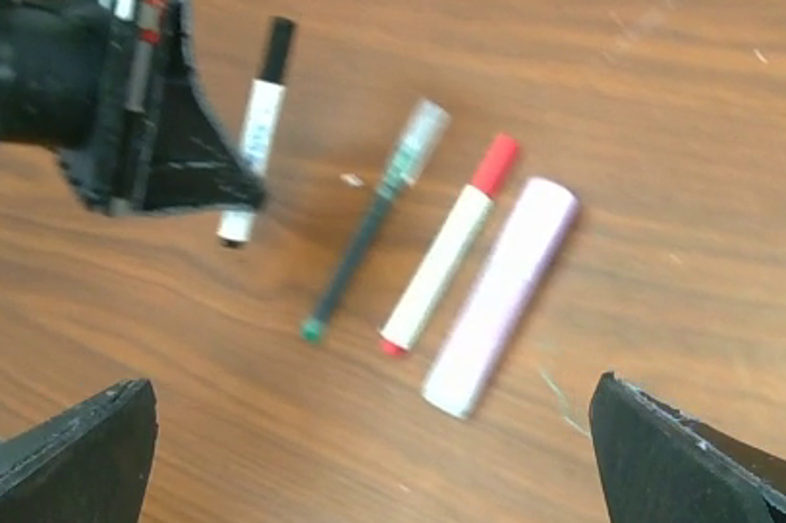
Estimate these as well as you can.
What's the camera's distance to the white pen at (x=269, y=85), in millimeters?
368 mm
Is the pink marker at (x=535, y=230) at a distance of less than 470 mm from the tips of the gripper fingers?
yes
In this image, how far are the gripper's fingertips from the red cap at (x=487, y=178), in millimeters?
247 mm
